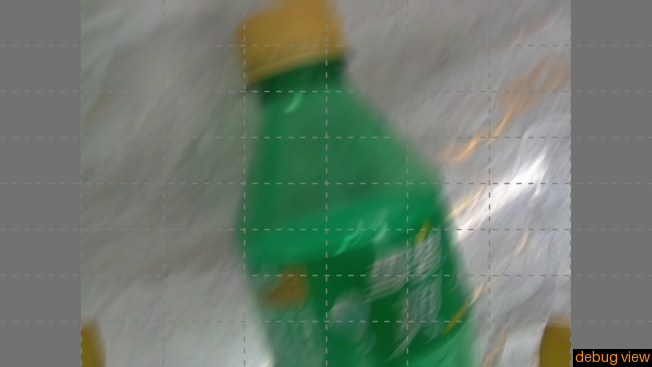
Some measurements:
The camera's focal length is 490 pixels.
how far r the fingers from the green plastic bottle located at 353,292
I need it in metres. approx. 0.022 m
